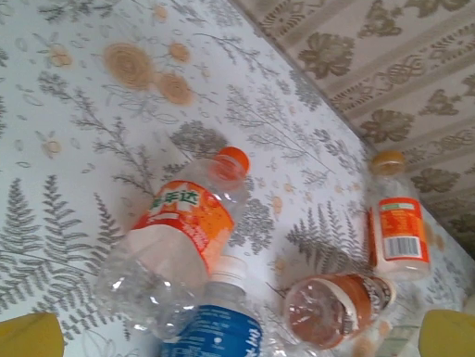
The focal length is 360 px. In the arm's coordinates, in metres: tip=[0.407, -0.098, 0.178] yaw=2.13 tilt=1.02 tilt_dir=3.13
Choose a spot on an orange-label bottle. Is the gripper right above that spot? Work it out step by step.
Orange-label bottle: at (184, 205)
Where the gripper would land: (58, 329)
Offset right in the image ≈ 0.048 m
Offset up in the image ≈ 0.071 m
Image right, in the arm's axes = (cos(yaw), sin(yaw)) = (cos(2.13), sin(2.13)) = (-0.531, 0.848)
Image up, in the arm's axes = (-sin(yaw), cos(yaw)) = (-0.848, -0.531)
Move = offset right × image right + offset up × image up = 0.048 × (-0.531, 0.848) + 0.071 × (-0.848, -0.531) = (-0.086, 0.003) m
Target = tip + move = (0.407, -0.098) + (-0.086, 0.003) = (0.321, -0.095) m
Length of the move = √((-0.086)² + 0.003²) = 0.086 m
Lined up (within 0.02 m)? 0.086 ≥ 0.02, so no
